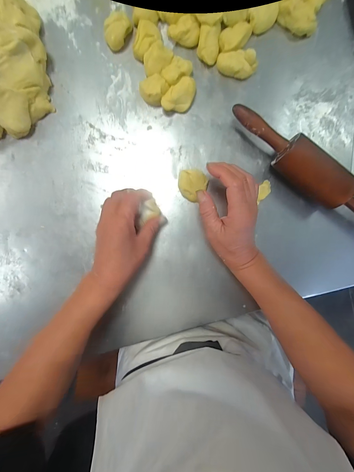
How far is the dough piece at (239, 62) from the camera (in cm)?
35.0
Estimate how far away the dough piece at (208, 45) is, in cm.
34.9
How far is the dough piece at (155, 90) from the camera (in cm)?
35.3
